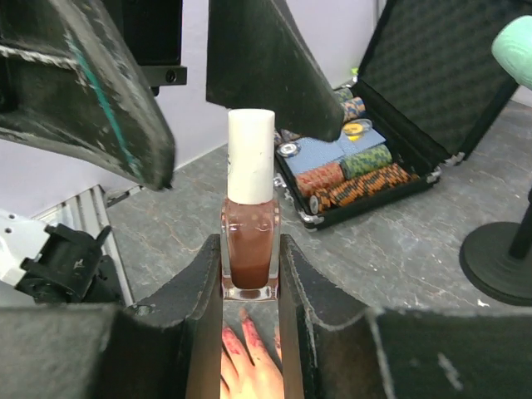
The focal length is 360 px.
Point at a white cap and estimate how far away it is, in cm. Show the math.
Position in the image: (252, 122)
Edge pixels: (249, 204), (251, 109)
Size in the image = √((251 - 249)² + (204 - 109)²) = 95 px
Physical size ≈ 3.1 cm
Depth = focal length · physical size / size in the image = 360 · 3.1 / 95 = 11.7 cm
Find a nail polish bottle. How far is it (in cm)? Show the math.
Position in the image: (249, 244)
Edge pixels: (250, 109), (250, 300)
Size in the image = 300 - 109 = 191 px
Physical size ≈ 6.3 cm
Depth = focal length · physical size / size in the image = 360 · 6.3 / 191 = 11.9 cm
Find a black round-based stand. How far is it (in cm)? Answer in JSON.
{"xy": [529, 280], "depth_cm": 38.3}
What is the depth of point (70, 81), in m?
0.089
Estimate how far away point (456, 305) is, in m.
0.399
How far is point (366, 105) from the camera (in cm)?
64.9
